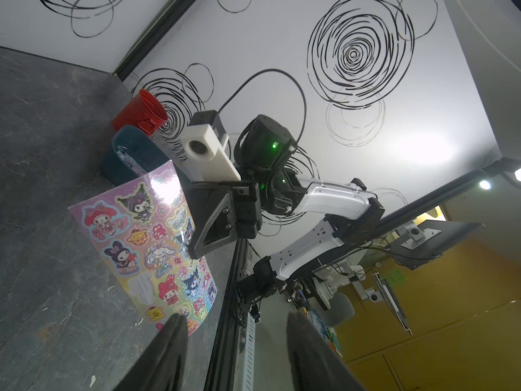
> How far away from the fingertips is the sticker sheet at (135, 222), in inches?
4.9 in from the fingertips.
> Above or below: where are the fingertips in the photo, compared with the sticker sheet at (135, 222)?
In the photo, the fingertips are below the sticker sheet at (135, 222).
